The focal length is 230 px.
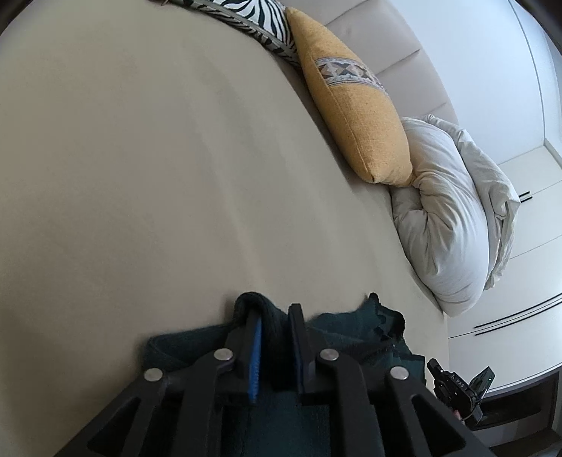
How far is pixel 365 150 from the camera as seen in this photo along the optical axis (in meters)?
0.29

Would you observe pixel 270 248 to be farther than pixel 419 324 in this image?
No

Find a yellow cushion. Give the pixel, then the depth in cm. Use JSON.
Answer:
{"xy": [353, 109], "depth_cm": 30.4}

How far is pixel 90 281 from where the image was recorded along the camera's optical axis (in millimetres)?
70

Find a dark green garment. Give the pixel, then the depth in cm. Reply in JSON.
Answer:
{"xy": [353, 332], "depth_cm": 19.8}

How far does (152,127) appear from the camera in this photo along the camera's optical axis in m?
0.12

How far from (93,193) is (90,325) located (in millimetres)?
60

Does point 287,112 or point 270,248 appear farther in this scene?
point 287,112

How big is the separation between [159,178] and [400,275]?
0.41 metres

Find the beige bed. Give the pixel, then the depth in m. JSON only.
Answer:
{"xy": [122, 177], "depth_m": 0.096}

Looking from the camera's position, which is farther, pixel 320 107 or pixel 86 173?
pixel 320 107

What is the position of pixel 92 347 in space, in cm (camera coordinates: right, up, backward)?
(-7.6, -4.6, -6.0)

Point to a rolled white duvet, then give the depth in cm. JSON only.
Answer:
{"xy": [451, 215], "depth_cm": 40.3}

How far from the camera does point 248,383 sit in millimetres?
62

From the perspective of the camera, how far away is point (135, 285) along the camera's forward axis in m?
0.09

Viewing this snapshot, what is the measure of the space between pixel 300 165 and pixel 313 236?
7.9 centimetres

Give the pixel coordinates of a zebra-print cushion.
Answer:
(244, 8)

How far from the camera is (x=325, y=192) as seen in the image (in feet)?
0.83

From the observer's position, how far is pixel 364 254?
0.28 metres

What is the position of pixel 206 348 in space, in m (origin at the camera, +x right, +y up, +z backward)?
(-0.035, -0.055, -0.093)

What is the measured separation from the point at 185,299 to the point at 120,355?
0.140 feet

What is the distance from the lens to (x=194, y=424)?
0.04 m
